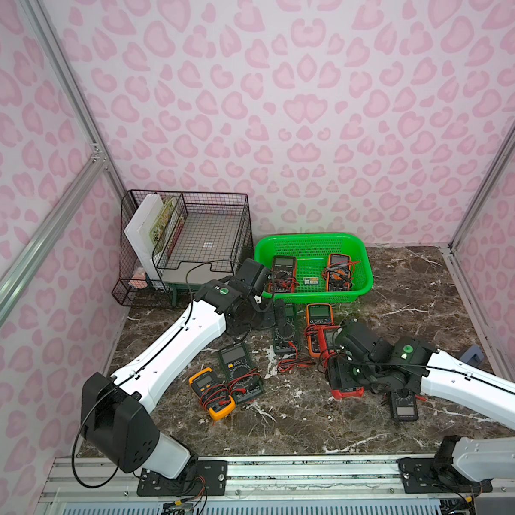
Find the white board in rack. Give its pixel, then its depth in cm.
(138, 231), 90.6 cm
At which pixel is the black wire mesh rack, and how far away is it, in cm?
(170, 237), 98.4 cm
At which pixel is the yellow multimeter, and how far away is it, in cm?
(213, 395), 82.6 cm
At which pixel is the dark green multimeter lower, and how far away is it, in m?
(241, 367), 0.893 m
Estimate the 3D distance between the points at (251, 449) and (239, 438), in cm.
4.0
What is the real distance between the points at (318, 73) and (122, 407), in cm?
85.7
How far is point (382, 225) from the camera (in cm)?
120.7
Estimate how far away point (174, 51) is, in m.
0.789
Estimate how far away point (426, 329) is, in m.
1.006
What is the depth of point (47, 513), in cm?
71.7
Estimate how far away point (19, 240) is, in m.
0.689
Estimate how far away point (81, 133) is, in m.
0.884
